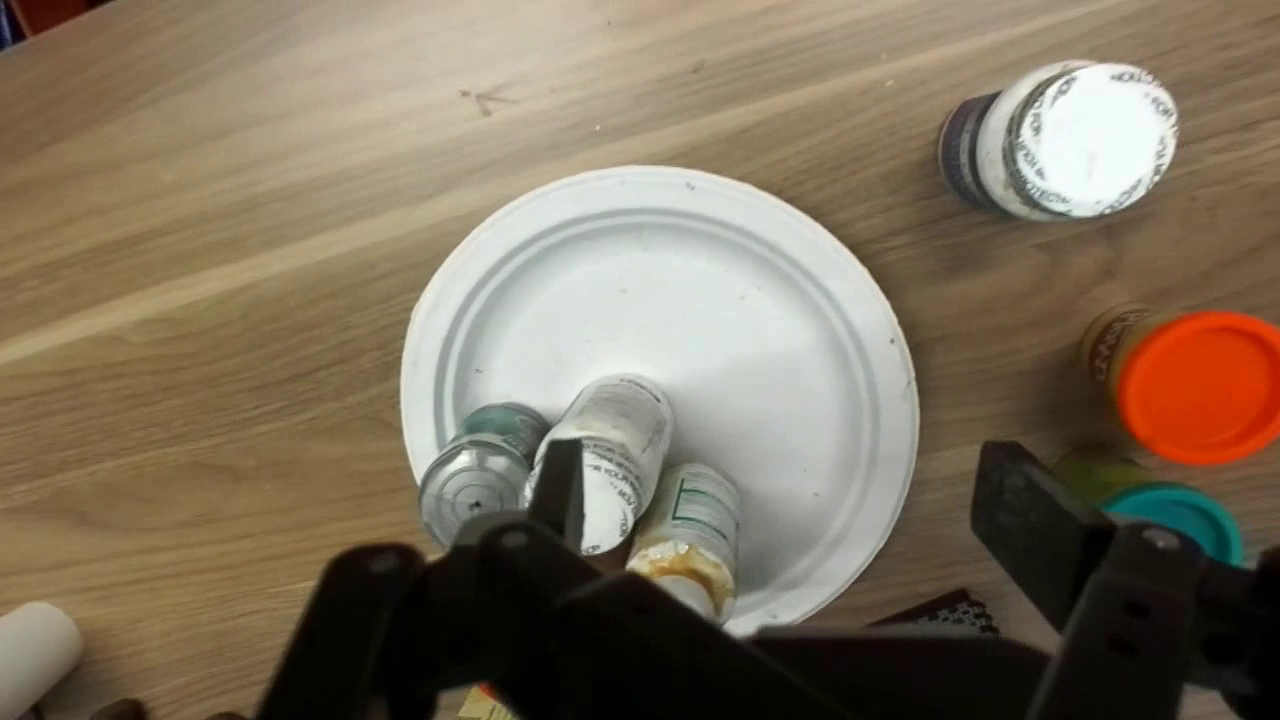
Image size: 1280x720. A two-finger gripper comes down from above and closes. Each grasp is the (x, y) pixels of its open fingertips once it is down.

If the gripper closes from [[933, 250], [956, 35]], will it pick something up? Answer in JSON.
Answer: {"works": false, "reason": "slips"}

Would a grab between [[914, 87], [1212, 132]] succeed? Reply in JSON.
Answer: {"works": true}

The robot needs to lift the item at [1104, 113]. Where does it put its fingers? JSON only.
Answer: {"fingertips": [[1035, 249], [1058, 29]]}

